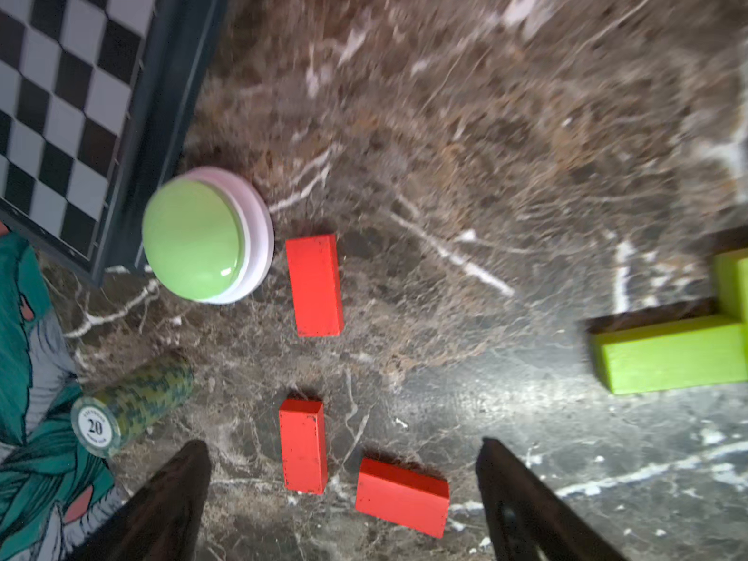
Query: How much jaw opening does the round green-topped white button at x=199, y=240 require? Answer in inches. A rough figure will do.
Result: My estimate is 3 inches.
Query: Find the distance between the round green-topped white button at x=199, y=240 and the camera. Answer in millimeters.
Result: 196 millimeters.
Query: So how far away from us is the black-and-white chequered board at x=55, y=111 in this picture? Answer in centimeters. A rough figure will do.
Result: Depth: 20 centimeters.
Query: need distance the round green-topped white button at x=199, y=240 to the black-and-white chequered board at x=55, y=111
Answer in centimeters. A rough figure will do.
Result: roughly 12 centimeters
